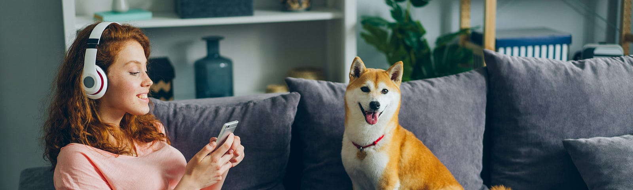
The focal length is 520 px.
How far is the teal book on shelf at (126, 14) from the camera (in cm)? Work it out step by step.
Endpoints: (94, 18), (152, 13)
Real size ~ 21.7 cm
Size in the image = sqrt((152 - 94)**2 + (18 - 13)**2) = 58 px
Depth = focal length * real size / size in the image = 520 * 21.7 / 58 = 194.6 cm
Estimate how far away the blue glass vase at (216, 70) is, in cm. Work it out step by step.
Endpoints: (211, 35), (215, 97)
Real size ~ 26.1 cm
Size in the image = sqrt((215 - 211)**2 + (97 - 35)**2) = 62 px
Depth = focal length * real size / size in the image = 520 * 26.1 / 62 = 218.9 cm
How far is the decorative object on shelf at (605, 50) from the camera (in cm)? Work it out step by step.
Endpoints: (581, 52), (622, 48)
Real size ~ 17.6 cm
Size in the image = sqrt((622 - 581)**2 + (52 - 48)**2) = 41 px
Depth = focal length * real size / size in the image = 520 * 17.6 / 41 = 223.2 cm
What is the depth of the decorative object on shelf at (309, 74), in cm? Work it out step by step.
Endpoints: (289, 71), (324, 74)
Real size ~ 15.6 cm
Size in the image = sqrt((324 - 289)**2 + (74 - 71)**2) = 35 px
Depth = focal length * real size / size in the image = 520 * 15.6 / 35 = 231.8 cm
